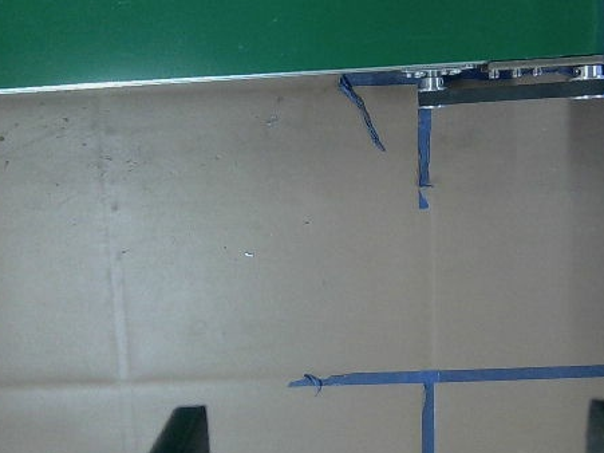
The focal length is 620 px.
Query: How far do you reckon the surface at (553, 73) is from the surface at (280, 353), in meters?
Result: 0.297 meters or so.
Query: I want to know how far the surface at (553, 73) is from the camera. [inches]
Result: Estimated at 15.5 inches.
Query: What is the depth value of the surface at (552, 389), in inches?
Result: The surface at (552, 389) sits about 19.7 inches away.
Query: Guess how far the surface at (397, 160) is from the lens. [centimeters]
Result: 47.8 centimeters or so.
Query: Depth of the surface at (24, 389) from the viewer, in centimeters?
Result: Depth: 53.6 centimeters.
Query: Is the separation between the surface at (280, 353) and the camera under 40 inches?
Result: yes
